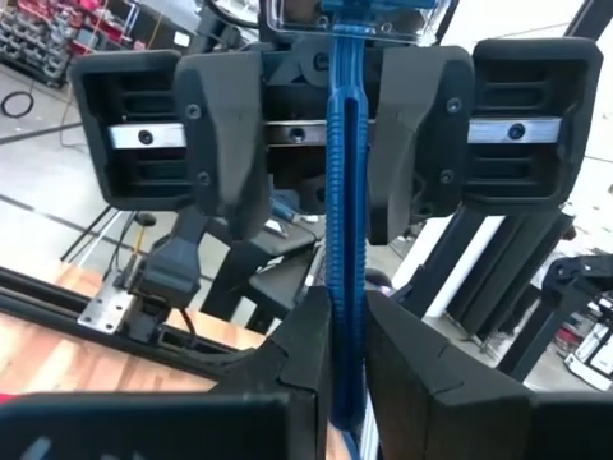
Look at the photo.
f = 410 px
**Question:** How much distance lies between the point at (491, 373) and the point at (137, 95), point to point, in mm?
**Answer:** 154

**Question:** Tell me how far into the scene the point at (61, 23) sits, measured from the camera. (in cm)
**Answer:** 345.7

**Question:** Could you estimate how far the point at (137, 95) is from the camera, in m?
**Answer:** 0.160

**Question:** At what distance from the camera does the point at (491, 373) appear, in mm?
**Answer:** 64

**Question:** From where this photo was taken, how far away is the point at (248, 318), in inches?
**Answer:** 32.9

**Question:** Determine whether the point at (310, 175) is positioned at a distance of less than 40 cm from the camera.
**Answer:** yes

